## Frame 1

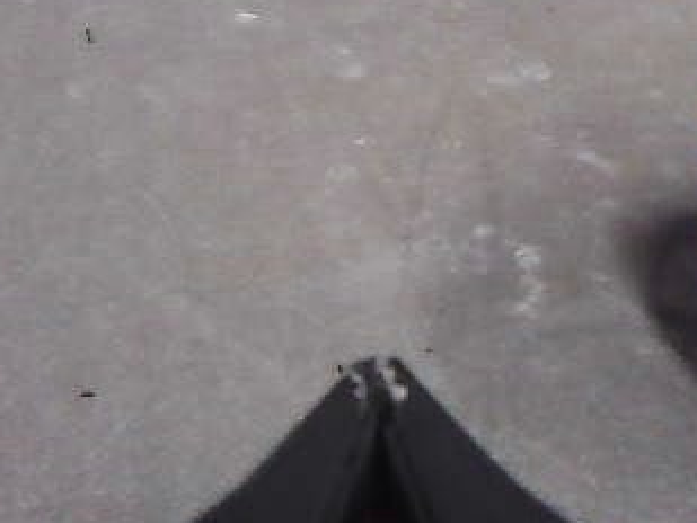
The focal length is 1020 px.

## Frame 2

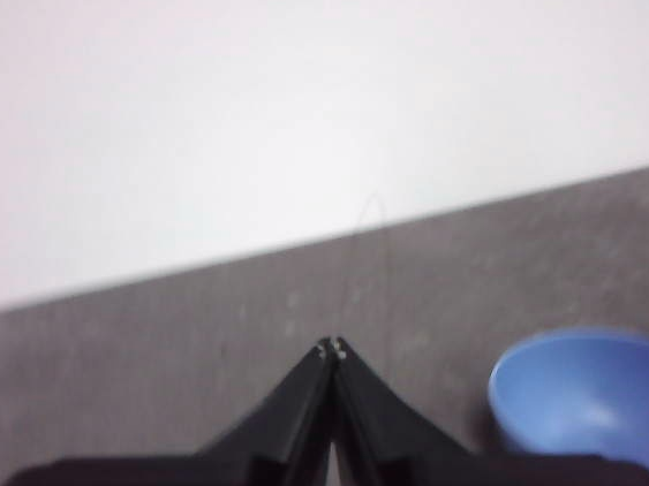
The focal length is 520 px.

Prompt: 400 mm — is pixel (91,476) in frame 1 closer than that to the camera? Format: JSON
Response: {"answer": true}

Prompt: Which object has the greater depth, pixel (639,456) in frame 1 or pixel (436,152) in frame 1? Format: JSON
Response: {"answer": "pixel (436,152) in frame 1"}

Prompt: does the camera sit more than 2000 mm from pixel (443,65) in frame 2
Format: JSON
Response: {"answer": false}

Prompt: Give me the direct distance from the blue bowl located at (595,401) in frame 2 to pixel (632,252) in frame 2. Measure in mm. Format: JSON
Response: {"answer_mm": 341}

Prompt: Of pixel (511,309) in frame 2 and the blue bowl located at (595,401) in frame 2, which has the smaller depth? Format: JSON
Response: {"answer": "blue bowl located at (595,401) in frame 2"}

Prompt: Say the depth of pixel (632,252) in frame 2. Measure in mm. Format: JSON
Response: {"answer_mm": 654}

